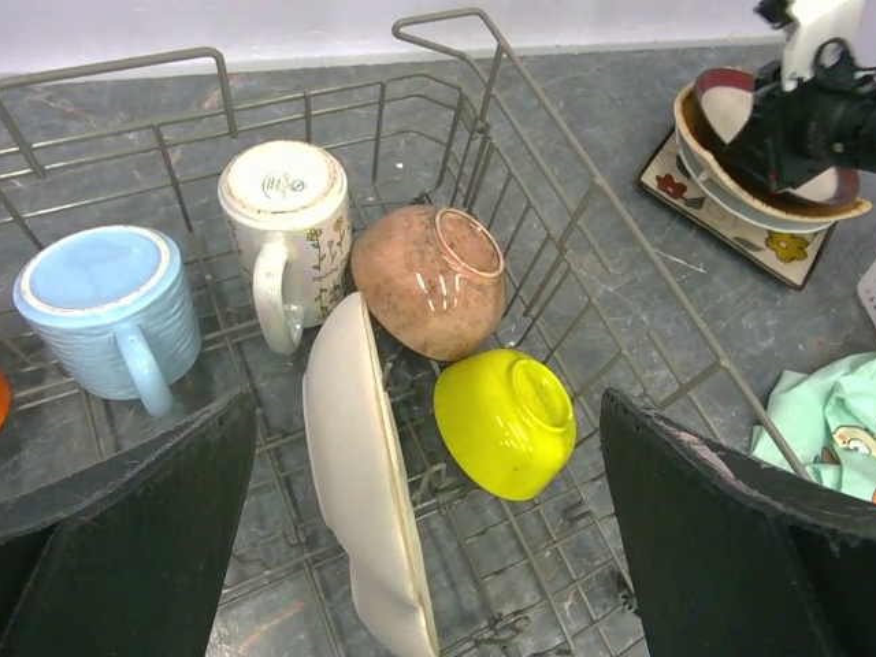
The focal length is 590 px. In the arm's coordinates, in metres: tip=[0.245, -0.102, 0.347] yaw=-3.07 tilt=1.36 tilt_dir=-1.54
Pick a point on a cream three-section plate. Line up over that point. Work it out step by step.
Cream three-section plate: at (353, 444)
Spot straight below the gripper: (386, 490)
Offset right in the image ~ -0.014 m
Offset up in the image ~ 0.021 m
Image right, in the arm's axes = (cos(yaw), sin(yaw)) = (cos(-3.07), sin(-3.07)) = (-0.997, -0.072)
Image up, in the arm's axes = (-sin(yaw), cos(yaw)) = (0.072, -0.997)
Move = offset right * image right + offset up * image up = -0.014 * (-0.997, -0.072) + 0.021 * (0.072, -0.997) = (0.015, -0.020) m
New position = tip + move = (0.245, -0.102) + (0.015, -0.020) = (0.260, -0.122) m
Distance to move = sqrt(0.015**2 + (-0.020)**2) = 0.025 m
Already lined up (within 0.02 m)? 0.025 >= 0.02, so no
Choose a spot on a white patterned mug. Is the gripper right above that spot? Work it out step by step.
White patterned mug: at (285, 178)
Spot straight below the gripper: (386, 490)
Offset right in the image ~ -0.067 m
Offset up in the image ~ 0.224 m
Image right, in the arm's axes = (cos(yaw), sin(yaw)) = (cos(-3.07), sin(-3.07)) = (-0.997, -0.072)
Image up, in the arm's axes = (-sin(yaw), cos(yaw)) = (0.072, -0.997)
Move = offset right * image right + offset up * image up = -0.067 * (-0.997, -0.072) + 0.224 * (0.072, -0.997) = (0.083, -0.219) m
New position = tip + move = (0.245, -0.102) + (0.083, -0.219) = (0.328, -0.321) m
Distance to move = sqrt(0.083**2 + (-0.219)**2) = 0.234 m
Lined up (within 0.02 m)? 0.234 >= 0.02, so no
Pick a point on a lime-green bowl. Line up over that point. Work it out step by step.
Lime-green bowl: at (503, 403)
Spot straight below the gripper: (386, 490)
Offset right in the image ~ 0.085 m
Offset up in the image ~ 0.084 m
Image right, in the arm's axes = (cos(yaw), sin(yaw)) = (cos(-3.07), sin(-3.07)) = (-0.997, -0.072)
Image up, in the arm's axes = (-sin(yaw), cos(yaw)) = (0.072, -0.997)
Move = offset right * image right + offset up * image up = 0.085 * (-0.997, -0.072) + 0.084 * (0.072, -0.997) = (-0.079, -0.090) m
New position = tip + move = (0.245, -0.102) + (-0.079, -0.090) = (0.166, -0.192) m
Distance to move = sqrt((-0.079)**2 + (-0.090)**2) = 0.120 m
Already lined up (within 0.02 m)? 0.120 >= 0.02, so no
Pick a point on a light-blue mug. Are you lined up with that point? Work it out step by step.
Light-blue mug: at (103, 304)
Spot straight below the gripper: (386, 490)
Offset right in the image ~ -0.167 m
Offset up in the image ~ 0.128 m
Image right, in the arm's axes = (cos(yaw), sin(yaw)) = (cos(-3.07), sin(-3.07)) = (-0.997, -0.072)
Image up, in the arm's axes = (-sin(yaw), cos(yaw)) = (0.072, -0.997)
Move = offset right * image right + offset up * image up = -0.167 * (-0.997, -0.072) + 0.128 * (0.072, -0.997) = (0.176, -0.116) m
New position = tip + move = (0.245, -0.102) + (0.176, -0.116) = (0.421, -0.218) m
Distance to move = sqrt(0.176**2 + (-0.116)**2) = 0.211 m
Lined up (within 0.02 m)? 0.211 >= 0.02, so no
